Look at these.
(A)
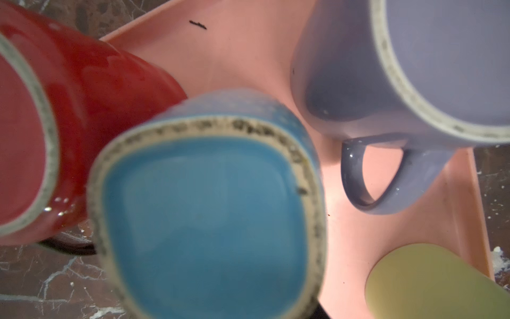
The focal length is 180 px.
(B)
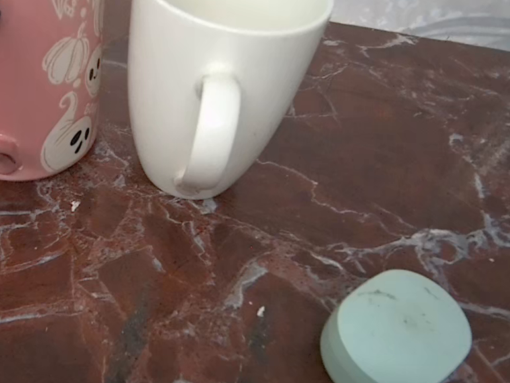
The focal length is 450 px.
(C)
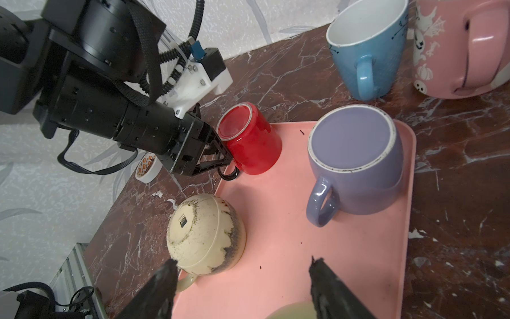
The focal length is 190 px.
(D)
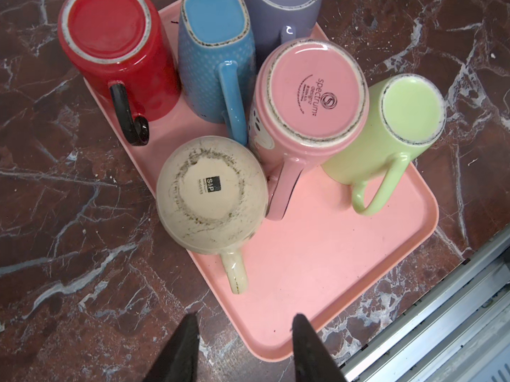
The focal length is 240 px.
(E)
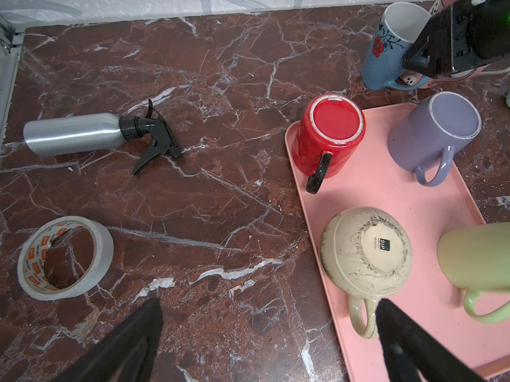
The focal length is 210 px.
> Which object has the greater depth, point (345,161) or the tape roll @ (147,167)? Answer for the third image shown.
tape roll @ (147,167)
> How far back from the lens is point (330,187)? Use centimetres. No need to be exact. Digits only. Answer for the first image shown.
14
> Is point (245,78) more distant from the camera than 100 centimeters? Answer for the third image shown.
No
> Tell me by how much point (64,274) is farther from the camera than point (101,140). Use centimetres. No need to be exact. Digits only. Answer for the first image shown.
11
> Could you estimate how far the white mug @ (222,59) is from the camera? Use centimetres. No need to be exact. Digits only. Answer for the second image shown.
17
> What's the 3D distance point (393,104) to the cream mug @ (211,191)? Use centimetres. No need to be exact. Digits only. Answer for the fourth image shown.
16
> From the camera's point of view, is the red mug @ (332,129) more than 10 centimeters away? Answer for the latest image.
Yes
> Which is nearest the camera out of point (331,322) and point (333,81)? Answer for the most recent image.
point (331,322)
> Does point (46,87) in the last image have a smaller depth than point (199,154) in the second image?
No
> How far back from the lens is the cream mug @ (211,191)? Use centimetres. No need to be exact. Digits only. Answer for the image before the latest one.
18
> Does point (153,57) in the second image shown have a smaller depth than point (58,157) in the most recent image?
Yes
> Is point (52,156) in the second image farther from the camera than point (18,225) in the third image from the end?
No
